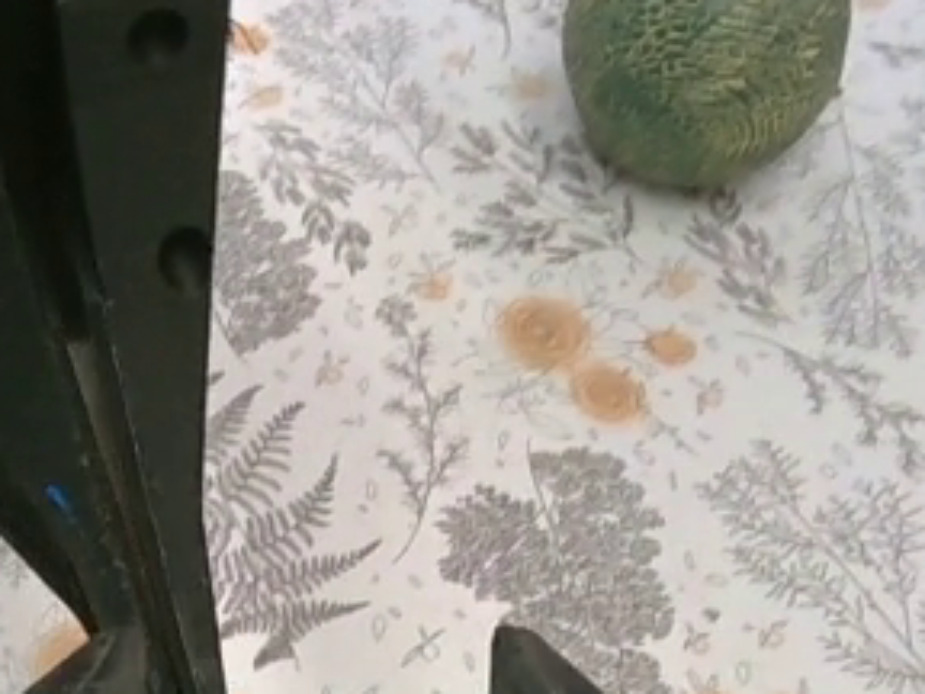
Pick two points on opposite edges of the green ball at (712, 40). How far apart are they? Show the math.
Real span ≈ 11.5 cm
Endpoints: (563, 40), (846, 40)
Span in the image = 846 - 563 = 283 px
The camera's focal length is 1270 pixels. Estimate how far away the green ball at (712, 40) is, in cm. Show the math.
Depth = focal length · real span / span in the image = 1270 · 11.5 / 283 = 51.6 cm
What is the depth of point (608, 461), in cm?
50.9
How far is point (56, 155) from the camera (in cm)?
16.4
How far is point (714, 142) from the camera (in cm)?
52.6
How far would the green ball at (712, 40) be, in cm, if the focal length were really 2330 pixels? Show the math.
Depth = focal length · real span / span in the image = 2330 · 11.5 / 283 = 94.7 cm
